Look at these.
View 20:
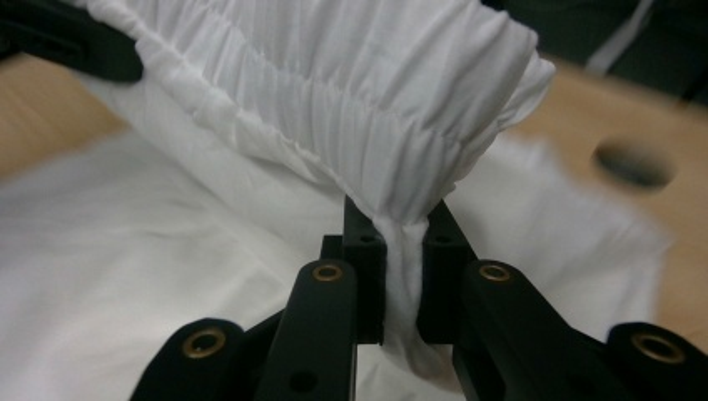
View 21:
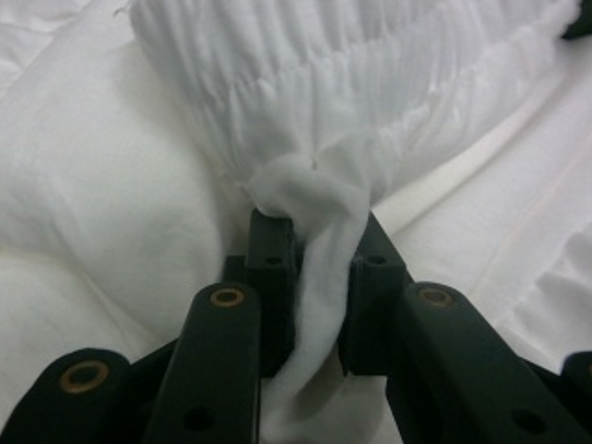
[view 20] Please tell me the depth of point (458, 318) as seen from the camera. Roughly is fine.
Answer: It's roughly 0.08 m from the lens.
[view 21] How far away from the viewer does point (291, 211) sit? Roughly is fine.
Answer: The depth is 0.09 m.
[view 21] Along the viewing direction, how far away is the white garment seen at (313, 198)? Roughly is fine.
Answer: Roughly 0.09 m.
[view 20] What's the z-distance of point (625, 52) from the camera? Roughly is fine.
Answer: I'd say 1.34 m.
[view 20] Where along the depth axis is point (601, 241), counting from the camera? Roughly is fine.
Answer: It's roughly 0.23 m from the lens.
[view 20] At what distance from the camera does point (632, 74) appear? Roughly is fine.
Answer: It's 1.27 m away.
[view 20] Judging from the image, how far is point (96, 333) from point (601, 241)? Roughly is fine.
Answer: Somewhere around 0.31 m.
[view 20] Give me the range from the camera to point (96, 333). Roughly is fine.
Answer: Looks like 0.21 m.
